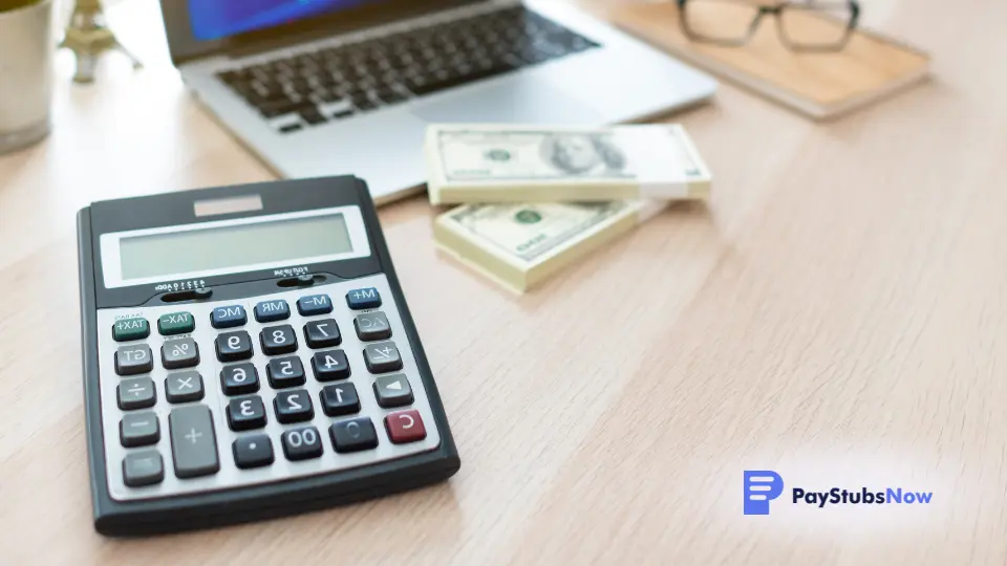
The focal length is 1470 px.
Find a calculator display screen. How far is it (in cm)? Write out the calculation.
Position in the image: (232, 247)
Opposite edges: (121, 260), (349, 235)
Size in pixels = √((349 - 121)² + (260 - 235)²) = 229 px
True size ≈ 10.9 cm
Distance from the camera = focal length · true size / size in pixels = 1470 · 10.9 / 229 = 70.0 cm
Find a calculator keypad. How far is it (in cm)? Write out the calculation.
Position in the image: (250, 407)
Opposite edges: (105, 410), (416, 369)
Size in pixels = √((416 - 105)² + (410 - 369)²) = 314 px
True size ≈ 13.3 cm
Distance from the camera = focal length · true size / size in pixels = 1470 · 13.3 / 314 = 62.3 cm
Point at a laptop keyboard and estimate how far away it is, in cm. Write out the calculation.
Position in the image: (400, 66)
Opposite edges: (239, 94), (585, 38)
Size in pixels = √((585 - 239)² + (94 - 38)²) = 351 px
True size ≈ 21.3 cm
Distance from the camera = focal length · true size / size in pixels = 1470 · 21.3 / 351 = 89.2 cm
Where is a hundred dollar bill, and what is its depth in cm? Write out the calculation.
Position in the image: (562, 164)
Opposite edges: (428, 164), (705, 164)
Size in pixels = 705 - 428 = 277 px
True size ≈ 15.0 cm
Distance from the camera = focal length · true size / size in pixels = 1470 · 15.0 / 277 = 79.6 cm
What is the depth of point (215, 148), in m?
0.83
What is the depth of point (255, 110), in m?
0.84
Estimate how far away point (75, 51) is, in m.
0.90
